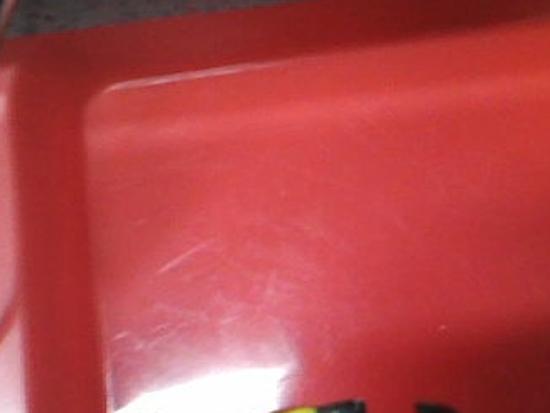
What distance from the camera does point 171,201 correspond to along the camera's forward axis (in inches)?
10.07

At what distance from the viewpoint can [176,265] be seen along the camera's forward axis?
25.2 centimetres

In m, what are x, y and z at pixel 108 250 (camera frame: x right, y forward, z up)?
(-0.051, 0.255, -0.013)

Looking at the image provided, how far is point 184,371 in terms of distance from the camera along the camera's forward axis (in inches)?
9.64

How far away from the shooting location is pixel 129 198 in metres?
0.258

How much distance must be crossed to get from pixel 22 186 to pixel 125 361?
0.059m

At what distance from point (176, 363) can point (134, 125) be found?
7.5 cm

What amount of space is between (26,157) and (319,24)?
0.091m

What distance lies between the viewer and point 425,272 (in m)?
0.243

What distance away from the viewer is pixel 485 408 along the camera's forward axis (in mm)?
232

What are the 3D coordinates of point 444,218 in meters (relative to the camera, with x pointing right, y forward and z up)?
(0.050, 0.245, -0.004)

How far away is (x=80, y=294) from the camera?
0.246 meters

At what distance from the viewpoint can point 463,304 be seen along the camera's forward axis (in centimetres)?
24.0

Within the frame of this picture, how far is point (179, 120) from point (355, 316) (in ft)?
0.266

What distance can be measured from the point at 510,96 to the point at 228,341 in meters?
0.111

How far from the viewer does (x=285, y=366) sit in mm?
242

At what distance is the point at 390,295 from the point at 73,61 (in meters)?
0.115

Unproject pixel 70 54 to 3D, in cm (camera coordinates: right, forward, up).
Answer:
(-5.8, 24.0, 4.3)
